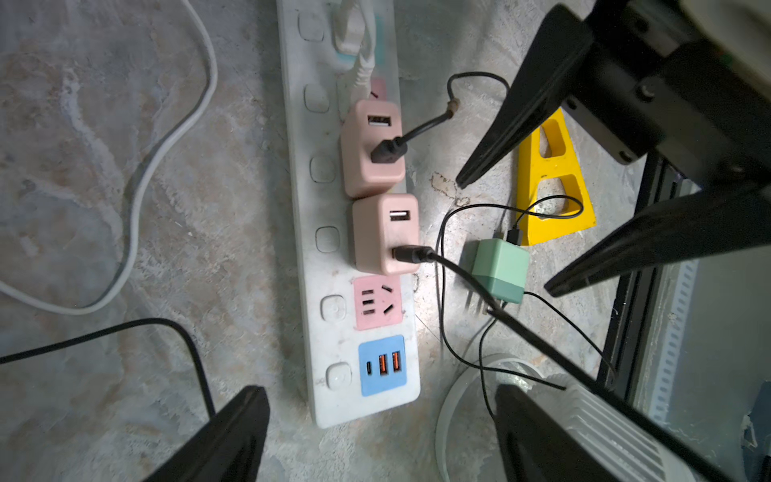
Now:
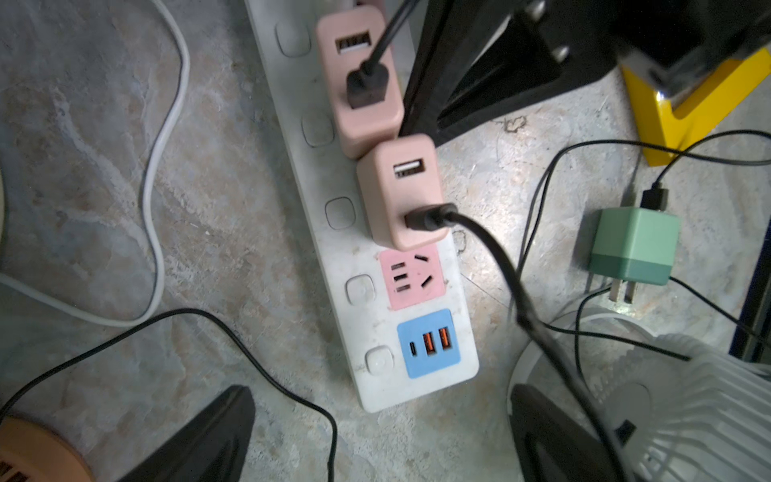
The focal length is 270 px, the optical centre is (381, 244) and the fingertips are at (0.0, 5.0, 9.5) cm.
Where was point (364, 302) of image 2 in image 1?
[335, 319]
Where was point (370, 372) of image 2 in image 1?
[329, 386]
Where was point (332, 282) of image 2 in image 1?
[310, 297]
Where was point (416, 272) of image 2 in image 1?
[381, 300]
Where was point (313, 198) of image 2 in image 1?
[307, 222]
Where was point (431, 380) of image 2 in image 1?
[380, 399]
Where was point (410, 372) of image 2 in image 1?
[363, 390]
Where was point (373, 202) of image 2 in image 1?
[365, 235]
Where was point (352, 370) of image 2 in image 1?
[312, 383]
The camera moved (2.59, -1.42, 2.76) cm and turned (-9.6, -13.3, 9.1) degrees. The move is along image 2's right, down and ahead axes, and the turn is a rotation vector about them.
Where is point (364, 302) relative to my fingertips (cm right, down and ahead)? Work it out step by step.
Same point in image 1: (335, 319)
Lens distortion: small
Corrected for the turn = (335, 319) rotated by (9.6, 13.3, -9.1) degrees = (407, 273)
Disparity in x = 407 - 364 = 43 px
Pixels from centre = 407 - 381 = 26 px
Depth = (focal length * move right - pixels from centre * move ahead) / disparity = (270 * 2.59 - 26 * 2.76) / 43 = (699.3 - 71.76) / 43 = 627.54 / 43 = 14.6 cm
Right of the camera ~ -0.9 cm
Down from the camera ~ 2.9 cm
Offset = (right, down, depth) - fingertips = (-0.9, 2.9, 14.6) - (0.0, 5.0, 9.5) = (-0.9, -2.1, 5.1) cm
Between the fingers? no
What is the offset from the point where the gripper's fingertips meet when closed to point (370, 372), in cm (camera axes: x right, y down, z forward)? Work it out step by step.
Same point in image 1: (329, 386)
Lens distortion: small
Corrected for the turn = (329, 386) rotated by (9.6, 13.3, -9.1) degrees = (411, 333)
Disparity in x = 411 - 370 = 41 px
Pixels from centre = 411 - 381 = 30 px
Depth = (focal length * move right - pixels from centre * move ahead) / disparity = (270 * 2.59 - 30 * 2.76) / 41 = (699.3 - 82.8) / 41 = 616.5 / 41 = 15.0 cm
Right of the camera ~ -0.6 cm
Down from the camera ~ 6.6 cm
Offset = (right, down, depth) - fingertips = (-0.6, 6.6, 15.0) - (0.0, 5.0, 9.5) = (-0.6, 1.6, 5.5) cm
Between the fingers? no
